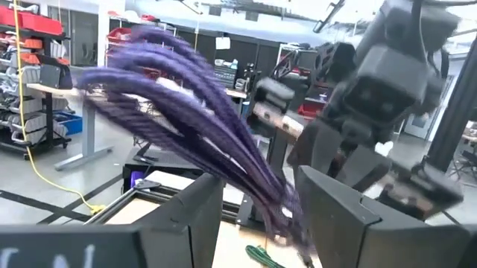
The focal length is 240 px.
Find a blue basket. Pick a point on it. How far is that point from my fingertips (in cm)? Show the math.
Where the fingertips would meet: at (262, 178), depth ≈ 11.0 cm
Blue basket: at (73, 123), depth ≈ 306.6 cm
Ahead = object depth - fingertip depth = 306.6 - 11.0 = 295.6 cm
Right of the fingertips ≈ -215.0 cm
Down from the fingertips ≈ -17.6 cm
Distance = √(ahead² + right² + down²) = √(295.6² + (-215.0)² + (-17.6)²) = 365.9 cm
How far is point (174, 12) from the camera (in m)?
4.959
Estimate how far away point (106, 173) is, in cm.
250.1
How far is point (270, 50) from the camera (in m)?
4.846
